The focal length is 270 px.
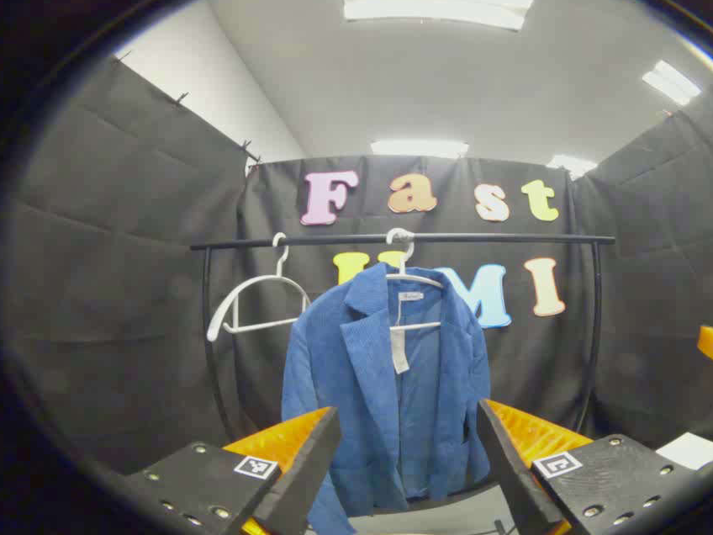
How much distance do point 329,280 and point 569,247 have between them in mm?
1082

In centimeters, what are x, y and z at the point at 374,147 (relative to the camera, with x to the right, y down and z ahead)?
(15.9, -161.2, 289.9)

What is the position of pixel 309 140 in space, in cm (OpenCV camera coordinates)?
(-62.7, -170.8, 288.3)

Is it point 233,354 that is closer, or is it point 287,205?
point 233,354

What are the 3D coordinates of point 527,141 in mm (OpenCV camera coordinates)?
(1925, -1725, 2357)

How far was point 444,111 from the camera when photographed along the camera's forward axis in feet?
7.364

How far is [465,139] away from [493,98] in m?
0.755

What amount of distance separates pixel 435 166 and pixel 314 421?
1329 millimetres

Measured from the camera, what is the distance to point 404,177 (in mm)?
1227

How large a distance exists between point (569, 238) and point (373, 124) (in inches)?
109.94

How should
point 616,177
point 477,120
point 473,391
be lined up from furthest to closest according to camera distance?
point 477,120, point 616,177, point 473,391

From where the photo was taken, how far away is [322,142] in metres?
2.921

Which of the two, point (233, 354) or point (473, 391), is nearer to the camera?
point (473, 391)

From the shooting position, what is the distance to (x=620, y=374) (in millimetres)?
657

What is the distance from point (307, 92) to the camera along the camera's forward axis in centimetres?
208.0

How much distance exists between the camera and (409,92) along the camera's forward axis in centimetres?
205.8

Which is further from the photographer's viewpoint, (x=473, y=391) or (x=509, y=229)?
(x=509, y=229)

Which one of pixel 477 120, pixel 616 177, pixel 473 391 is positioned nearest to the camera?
pixel 473 391

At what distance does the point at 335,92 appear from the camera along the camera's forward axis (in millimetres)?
2111

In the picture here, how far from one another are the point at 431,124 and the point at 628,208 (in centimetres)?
230.7

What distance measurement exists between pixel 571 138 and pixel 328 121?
283.9 centimetres

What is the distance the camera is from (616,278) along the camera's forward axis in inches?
31.08

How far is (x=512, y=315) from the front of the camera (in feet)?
2.938
